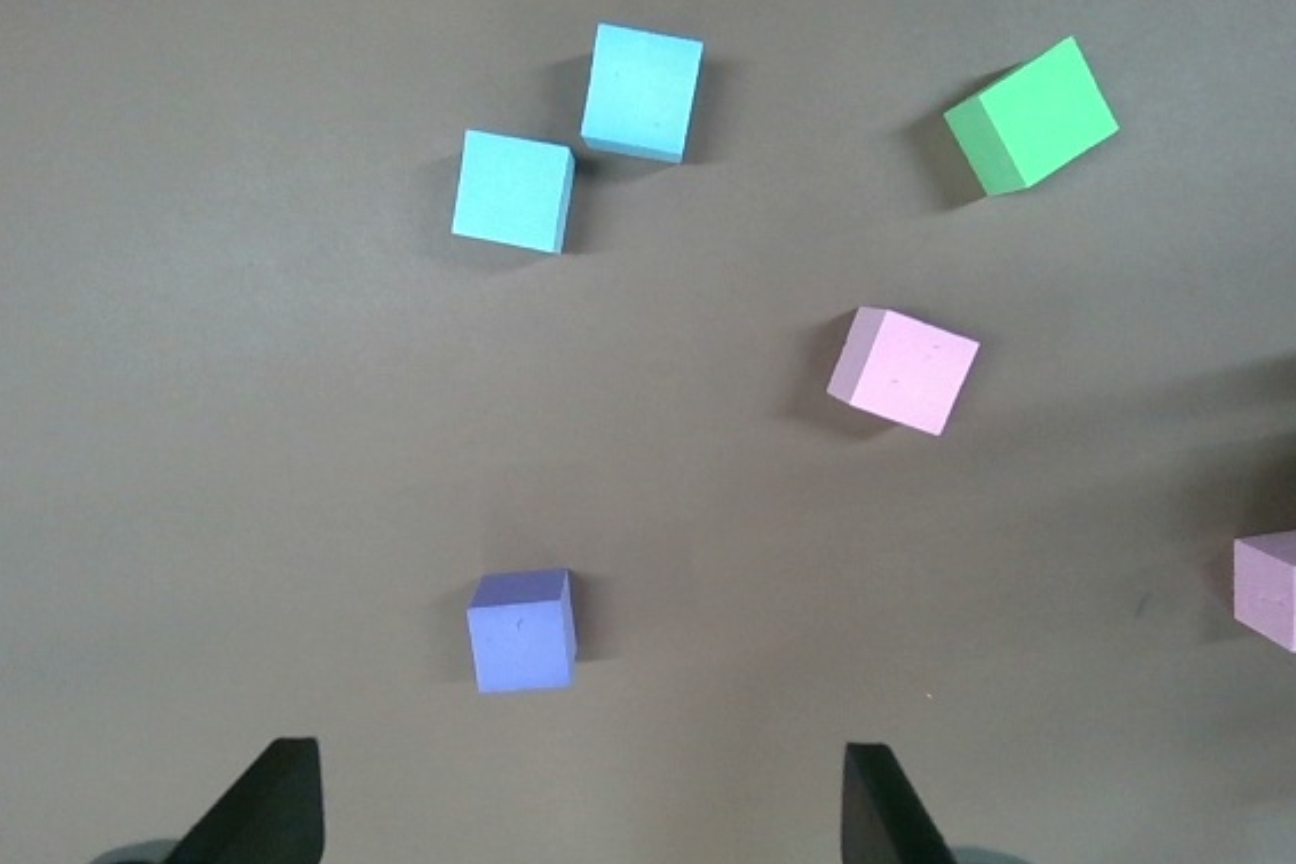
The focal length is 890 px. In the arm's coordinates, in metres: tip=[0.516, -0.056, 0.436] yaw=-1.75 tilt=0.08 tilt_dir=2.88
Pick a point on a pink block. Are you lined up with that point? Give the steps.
Pink block: at (901, 370)
Going straight down, the gripper lands at: (626, 441)
Offset right in the picture: about 0.166 m
Offset up in the picture: about 0.050 m
Picture right, in the arm's axes = (cos(yaw), sin(yaw)) = (cos(-1.75), sin(-1.75)) = (-0.178, -0.984)
Picture up, in the arm's axes = (-sin(yaw), cos(yaw)) = (0.984, -0.178)
Move = offset right * picture right + offset up * picture up = 0.166 * (-0.178, -0.984) + 0.050 * (0.984, -0.178) = (0.020, -0.172) m
Goal = tip + move = (0.516, -0.056) + (0.020, -0.172) = (0.536, -0.228) m
Distance to move = sqrt(0.020^2 + (-0.172)^2) = 0.173 m
Lined up (within 0.02 m)? 0.173 >= 0.02, so no
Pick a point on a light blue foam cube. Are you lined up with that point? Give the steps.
Light blue foam cube: at (520, 615)
Going straight down, the gripper lands at: (626, 441)
Offset right in the picture: about -0.068 m
Offset up in the picture: about -0.102 m
Picture right, in the arm's axes = (cos(yaw), sin(yaw)) = (cos(-1.75), sin(-1.75)) = (-0.178, -0.984)
Picture up, in the arm's axes = (-sin(yaw), cos(yaw)) = (0.984, -0.178)
Move = offset right * picture right + offset up * picture up = -0.068 * (-0.178, -0.984) + (-0.102) * (0.984, -0.178) = (-0.088, 0.085) m
Goal = tip + move = (0.516, -0.056) + (-0.088, 0.085) = (0.428, 0.029) m
Distance to move = sqrt((-0.088)^2 + 0.085^2) = 0.122 m
Lined up (within 0.02 m)? 0.122 >= 0.02, so no
